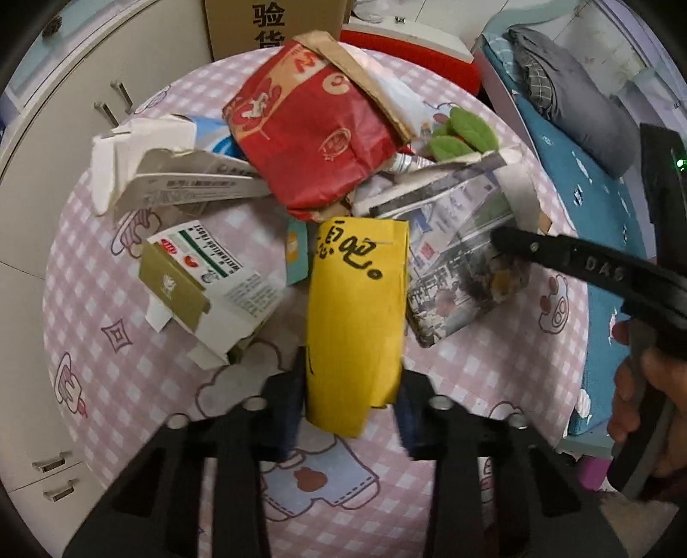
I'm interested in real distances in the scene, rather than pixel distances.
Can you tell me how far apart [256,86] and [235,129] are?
3.1 centimetres

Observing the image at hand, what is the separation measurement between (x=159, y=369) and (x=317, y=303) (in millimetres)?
122

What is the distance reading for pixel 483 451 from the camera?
0.06 m

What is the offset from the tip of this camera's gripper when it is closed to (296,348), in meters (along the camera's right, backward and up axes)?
(-0.029, -0.019, -0.001)

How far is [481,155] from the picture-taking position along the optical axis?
0.16 metres

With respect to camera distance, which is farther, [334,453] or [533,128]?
[533,128]

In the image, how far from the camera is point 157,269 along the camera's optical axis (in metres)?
0.10

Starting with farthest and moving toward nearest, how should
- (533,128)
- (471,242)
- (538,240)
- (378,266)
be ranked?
(533,128), (471,242), (538,240), (378,266)

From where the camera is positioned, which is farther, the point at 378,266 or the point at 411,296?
the point at 411,296

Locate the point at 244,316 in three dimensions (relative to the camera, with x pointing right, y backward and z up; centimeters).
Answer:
(-4.6, -11.4, -1.4)

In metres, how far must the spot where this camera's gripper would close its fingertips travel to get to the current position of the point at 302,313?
0.04

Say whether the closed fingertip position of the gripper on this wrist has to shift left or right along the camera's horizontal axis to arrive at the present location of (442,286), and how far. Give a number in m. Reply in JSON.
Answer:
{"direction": "right", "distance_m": 0.065}

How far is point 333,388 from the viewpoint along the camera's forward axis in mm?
92

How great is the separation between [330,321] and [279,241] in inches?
3.41

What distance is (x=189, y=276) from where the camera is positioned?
10.7 cm

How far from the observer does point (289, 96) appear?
0.11 metres

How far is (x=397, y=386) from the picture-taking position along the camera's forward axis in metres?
0.09

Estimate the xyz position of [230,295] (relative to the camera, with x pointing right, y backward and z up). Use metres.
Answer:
(-0.056, -0.120, -0.004)

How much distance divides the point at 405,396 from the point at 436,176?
0.498ft

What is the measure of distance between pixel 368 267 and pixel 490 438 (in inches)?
2.83

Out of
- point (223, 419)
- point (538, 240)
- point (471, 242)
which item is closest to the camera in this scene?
point (223, 419)

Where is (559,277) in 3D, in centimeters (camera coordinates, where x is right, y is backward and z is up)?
(20.9, -19.6, 0.9)

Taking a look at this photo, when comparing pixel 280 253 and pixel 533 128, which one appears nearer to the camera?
pixel 280 253

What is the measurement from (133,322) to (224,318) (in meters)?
0.09

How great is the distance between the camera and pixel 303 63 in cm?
10.3

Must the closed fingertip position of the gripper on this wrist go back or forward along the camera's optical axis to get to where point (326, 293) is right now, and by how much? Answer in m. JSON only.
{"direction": "back", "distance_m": 0.037}

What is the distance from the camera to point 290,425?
0.07 metres
